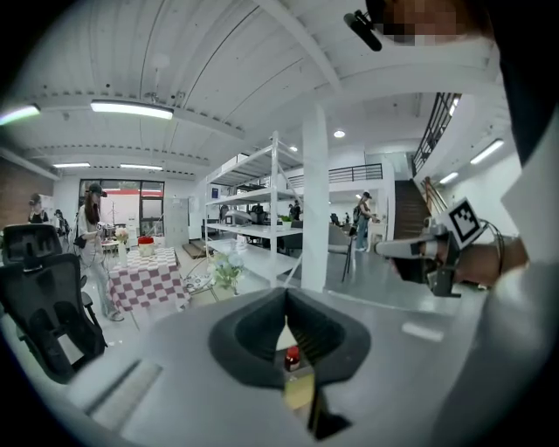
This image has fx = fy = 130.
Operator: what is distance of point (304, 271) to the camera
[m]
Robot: about 1.506 m
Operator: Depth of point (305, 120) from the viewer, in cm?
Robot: about 141.0 cm
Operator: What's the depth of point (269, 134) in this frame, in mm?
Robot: about 2013 mm
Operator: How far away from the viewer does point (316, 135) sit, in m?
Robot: about 1.341 m
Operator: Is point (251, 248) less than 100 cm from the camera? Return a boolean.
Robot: false
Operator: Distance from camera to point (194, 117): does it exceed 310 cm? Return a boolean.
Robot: false
